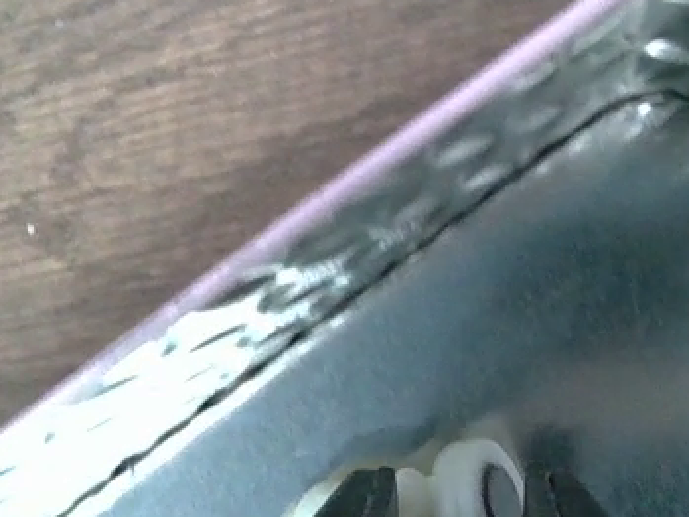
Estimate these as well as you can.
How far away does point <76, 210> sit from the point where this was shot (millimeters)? 135 millimeters.
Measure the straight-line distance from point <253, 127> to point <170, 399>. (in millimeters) 47 millimeters.
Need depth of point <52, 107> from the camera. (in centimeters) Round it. 14 centimeters.
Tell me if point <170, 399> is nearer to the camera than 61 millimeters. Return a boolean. False
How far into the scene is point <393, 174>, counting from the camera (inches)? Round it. 3 inches.
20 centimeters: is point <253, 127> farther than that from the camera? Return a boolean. False
